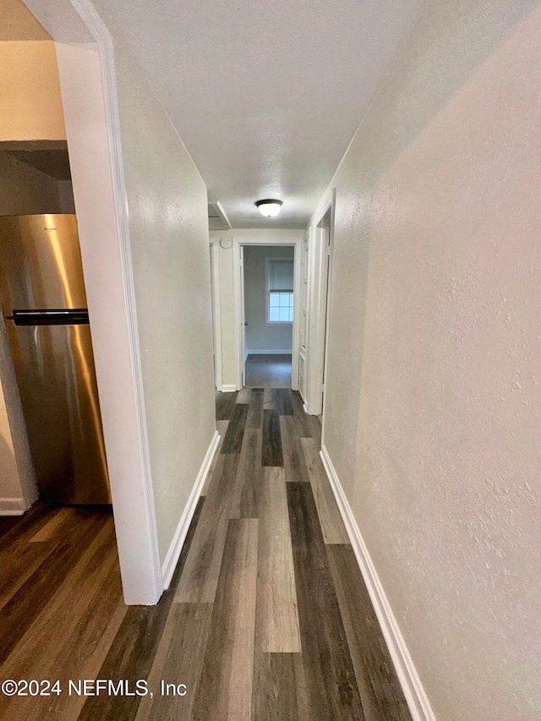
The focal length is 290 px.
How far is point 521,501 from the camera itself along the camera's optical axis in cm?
61

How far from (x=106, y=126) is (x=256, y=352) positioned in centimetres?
621

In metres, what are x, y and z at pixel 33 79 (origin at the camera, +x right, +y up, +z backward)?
(-0.97, 1.15, -1.19)

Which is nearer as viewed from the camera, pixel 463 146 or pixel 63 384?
pixel 463 146

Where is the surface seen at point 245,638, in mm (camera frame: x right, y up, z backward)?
(-102, -1141, -1195)

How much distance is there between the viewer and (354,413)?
5.35 ft

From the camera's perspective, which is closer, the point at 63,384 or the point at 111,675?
the point at 111,675

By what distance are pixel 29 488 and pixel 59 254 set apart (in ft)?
5.07

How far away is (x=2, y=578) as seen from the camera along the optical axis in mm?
1456

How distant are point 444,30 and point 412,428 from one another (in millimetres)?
1186

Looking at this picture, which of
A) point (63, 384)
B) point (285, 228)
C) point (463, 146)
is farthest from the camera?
point (285, 228)

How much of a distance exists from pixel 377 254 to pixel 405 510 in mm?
1057

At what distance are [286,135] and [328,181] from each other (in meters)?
0.78

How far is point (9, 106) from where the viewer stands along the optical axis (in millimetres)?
1252

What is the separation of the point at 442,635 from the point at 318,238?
300 centimetres

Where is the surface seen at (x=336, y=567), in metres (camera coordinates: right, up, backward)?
(0.34, -1.08, -1.52)

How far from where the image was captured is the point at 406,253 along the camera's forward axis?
1054 millimetres

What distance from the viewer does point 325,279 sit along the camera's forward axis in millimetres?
2969

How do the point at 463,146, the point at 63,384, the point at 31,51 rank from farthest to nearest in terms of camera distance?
the point at 63,384
the point at 31,51
the point at 463,146

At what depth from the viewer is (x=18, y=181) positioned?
72.6 inches

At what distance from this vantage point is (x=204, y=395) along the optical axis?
2.36 meters

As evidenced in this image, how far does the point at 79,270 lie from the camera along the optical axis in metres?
1.58
